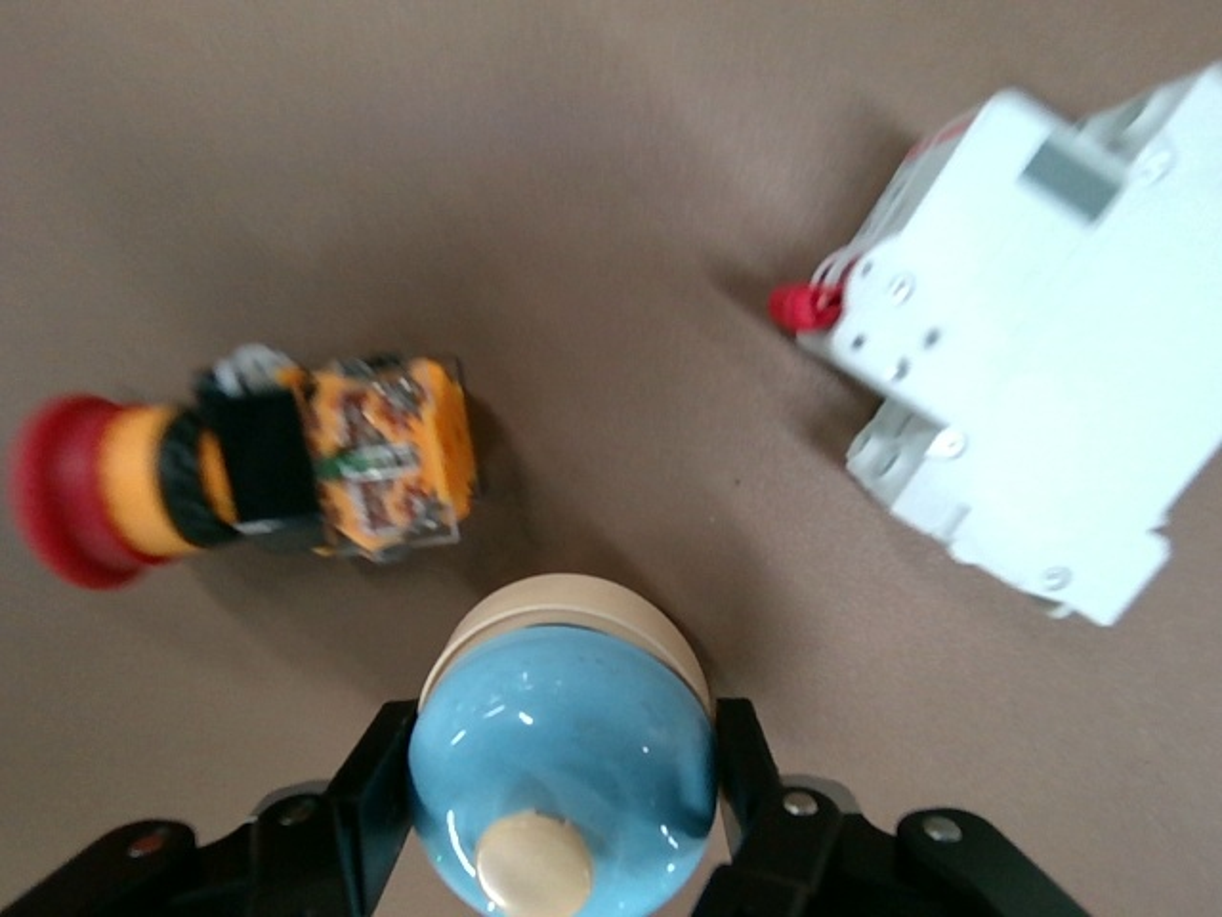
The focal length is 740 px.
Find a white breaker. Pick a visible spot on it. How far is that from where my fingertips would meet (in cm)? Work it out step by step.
Where the fingertips would meet: pixel (566, 730), depth ≈ 16.4 cm
White breaker: pixel (1028, 277), depth ≈ 11.0 cm
Ahead = object depth - fingertip depth = 11.0 - 16.4 = -5.4 cm
Right of the fingertips ≈ 7.3 cm
Down from the fingertips ≈ -8.7 cm
Total distance = √(ahead² + right² + down²) = √((-5.4)² + 7.3² + (-8.7)²) = 12.6 cm
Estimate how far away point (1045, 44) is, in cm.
13.4
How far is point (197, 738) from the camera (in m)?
0.179
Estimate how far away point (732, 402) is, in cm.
15.2
